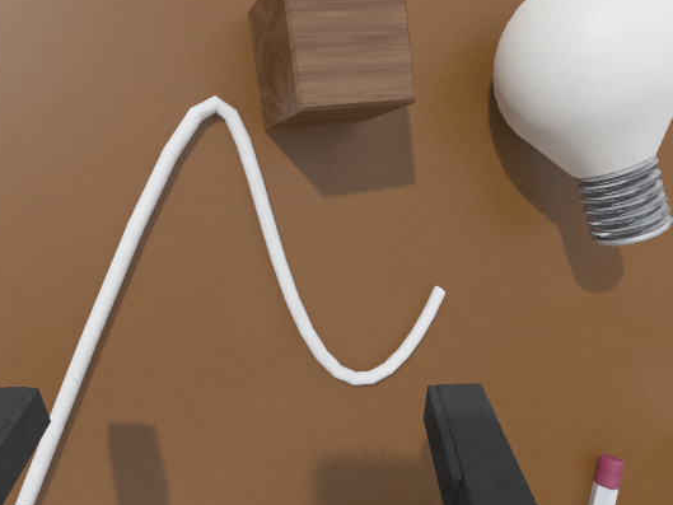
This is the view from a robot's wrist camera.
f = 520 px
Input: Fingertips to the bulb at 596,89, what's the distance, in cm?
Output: Roughly 12.9 cm.
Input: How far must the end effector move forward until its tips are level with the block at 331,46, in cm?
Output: Roughly 6.2 cm.
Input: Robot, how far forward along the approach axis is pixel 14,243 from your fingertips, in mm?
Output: 45 mm.
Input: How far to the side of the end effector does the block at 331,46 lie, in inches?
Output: Just about 0.8 in right.
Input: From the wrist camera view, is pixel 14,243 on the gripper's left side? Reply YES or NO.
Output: YES
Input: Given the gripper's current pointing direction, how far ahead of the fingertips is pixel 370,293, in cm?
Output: 7.3 cm along the approach axis.
